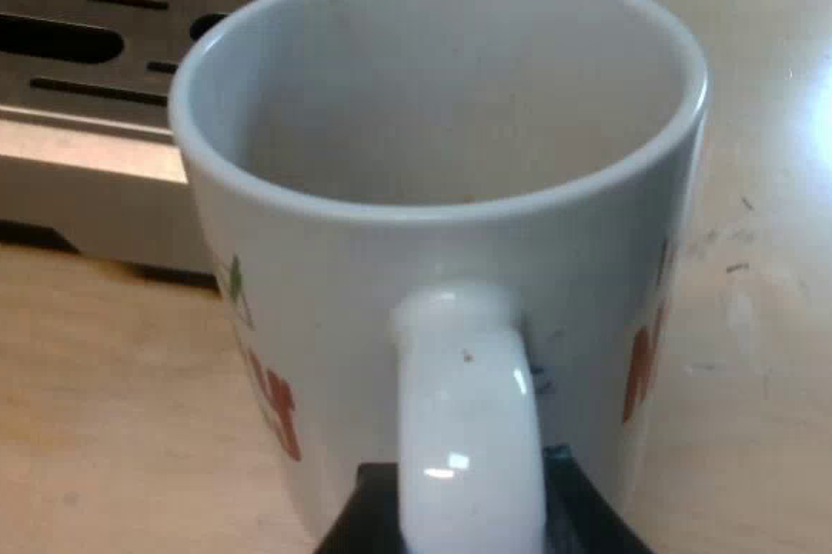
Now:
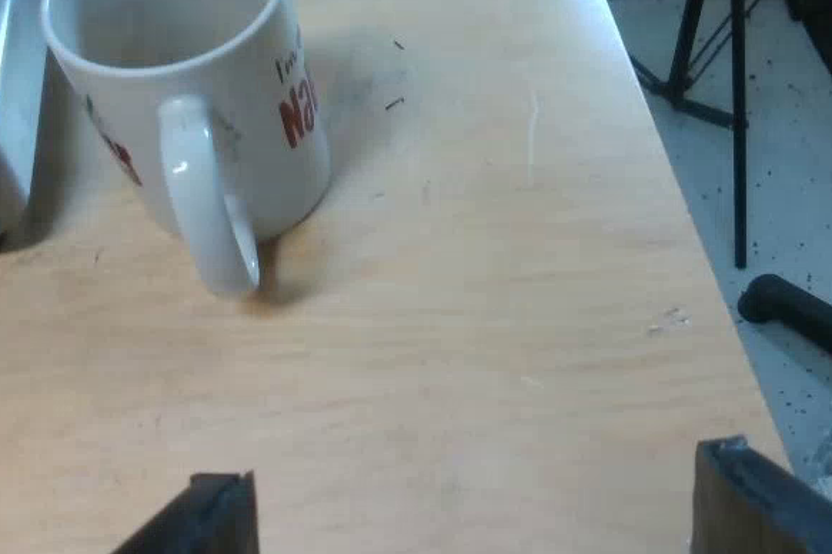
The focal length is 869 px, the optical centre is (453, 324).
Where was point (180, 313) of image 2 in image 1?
hidden
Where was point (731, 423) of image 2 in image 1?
out of view
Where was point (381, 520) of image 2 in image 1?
out of view
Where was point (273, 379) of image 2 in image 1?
out of view
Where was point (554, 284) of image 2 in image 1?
out of view
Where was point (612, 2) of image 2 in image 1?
hidden
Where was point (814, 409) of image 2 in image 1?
out of view
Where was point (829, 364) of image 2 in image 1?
out of view
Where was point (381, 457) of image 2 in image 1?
out of view
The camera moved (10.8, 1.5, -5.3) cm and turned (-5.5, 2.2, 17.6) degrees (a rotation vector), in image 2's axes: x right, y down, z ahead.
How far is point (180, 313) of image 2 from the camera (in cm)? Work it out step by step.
In image 1: hidden, so can't triangulate
Depth ≈ 34.0 cm
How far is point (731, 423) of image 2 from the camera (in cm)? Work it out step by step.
In image 1: out of view, so can't triangulate
Depth ≈ 30.7 cm
